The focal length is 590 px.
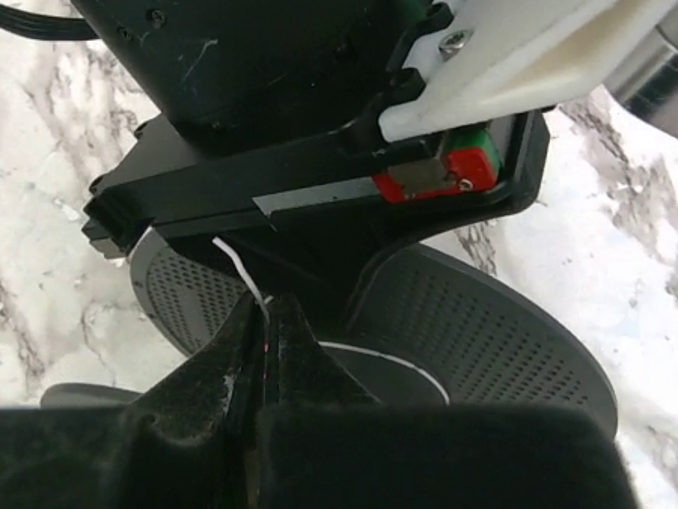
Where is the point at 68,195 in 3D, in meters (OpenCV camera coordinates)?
(-0.162, -0.035, 0.341)

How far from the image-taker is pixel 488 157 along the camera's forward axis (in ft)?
0.292

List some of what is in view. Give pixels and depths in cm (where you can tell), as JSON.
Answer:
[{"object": "white cable", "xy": [246, 279]}, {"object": "perforated flange", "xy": [490, 327], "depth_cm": 18.3}]

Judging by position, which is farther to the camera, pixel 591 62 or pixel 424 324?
pixel 424 324

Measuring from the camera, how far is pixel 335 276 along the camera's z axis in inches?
6.48

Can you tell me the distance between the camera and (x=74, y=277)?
339mm

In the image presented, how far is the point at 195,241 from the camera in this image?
0.154m

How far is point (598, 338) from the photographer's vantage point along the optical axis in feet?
1.113

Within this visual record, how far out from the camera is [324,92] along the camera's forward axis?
101 millimetres

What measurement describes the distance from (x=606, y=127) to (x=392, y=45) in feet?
0.935

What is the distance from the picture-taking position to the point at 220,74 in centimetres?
10.2

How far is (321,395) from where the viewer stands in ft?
0.272

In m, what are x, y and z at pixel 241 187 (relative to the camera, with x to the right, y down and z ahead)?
(-0.018, -0.013, 0.111)

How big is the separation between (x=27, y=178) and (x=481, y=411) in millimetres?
368

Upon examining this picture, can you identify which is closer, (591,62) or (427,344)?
(591,62)

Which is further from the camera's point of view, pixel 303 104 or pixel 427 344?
pixel 427 344

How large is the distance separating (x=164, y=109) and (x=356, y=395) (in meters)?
0.068

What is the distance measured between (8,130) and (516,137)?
34.1 centimetres
